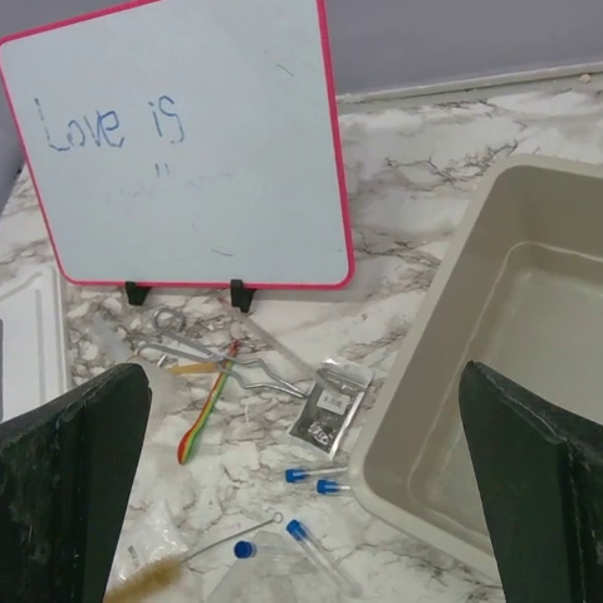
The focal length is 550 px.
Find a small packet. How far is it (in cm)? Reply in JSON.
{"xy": [319, 427], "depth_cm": 53.4}
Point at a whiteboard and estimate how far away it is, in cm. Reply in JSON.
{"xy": [171, 97], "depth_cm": 55.5}
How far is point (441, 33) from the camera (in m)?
0.62
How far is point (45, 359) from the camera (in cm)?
69.0
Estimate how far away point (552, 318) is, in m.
0.50
